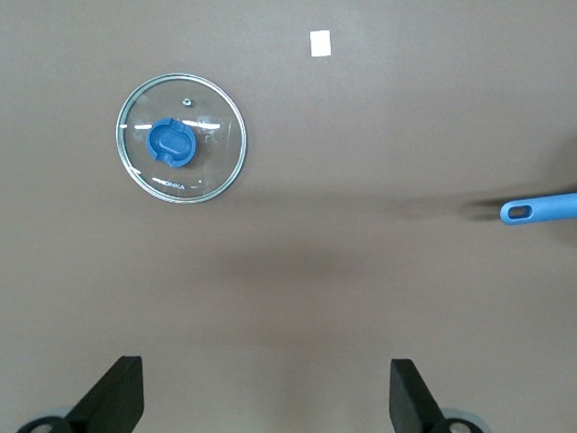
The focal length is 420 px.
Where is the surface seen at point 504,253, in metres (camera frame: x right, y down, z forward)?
(0.308, 0.053, 0.593)

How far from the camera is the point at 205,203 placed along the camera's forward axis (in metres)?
0.583

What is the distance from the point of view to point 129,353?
649 millimetres

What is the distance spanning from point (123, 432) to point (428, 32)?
53.8 centimetres

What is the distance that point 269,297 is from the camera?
2.029 feet

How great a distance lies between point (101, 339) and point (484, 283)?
1.891ft

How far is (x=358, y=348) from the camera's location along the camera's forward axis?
0.638 meters

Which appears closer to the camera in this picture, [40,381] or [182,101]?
[182,101]

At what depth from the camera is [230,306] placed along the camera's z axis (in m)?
0.624

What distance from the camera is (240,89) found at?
0.542 m

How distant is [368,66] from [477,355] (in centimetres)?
45.6

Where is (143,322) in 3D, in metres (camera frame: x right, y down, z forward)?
(-0.217, 0.159, 0.634)

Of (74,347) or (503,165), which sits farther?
(74,347)

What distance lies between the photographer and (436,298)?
0.613 m

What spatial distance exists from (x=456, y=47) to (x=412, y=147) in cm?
13.5

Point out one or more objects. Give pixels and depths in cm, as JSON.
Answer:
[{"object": "small pale tag", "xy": [321, 42], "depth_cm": 52.5}]

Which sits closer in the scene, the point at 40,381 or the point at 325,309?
the point at 325,309

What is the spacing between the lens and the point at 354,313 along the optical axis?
2.041ft
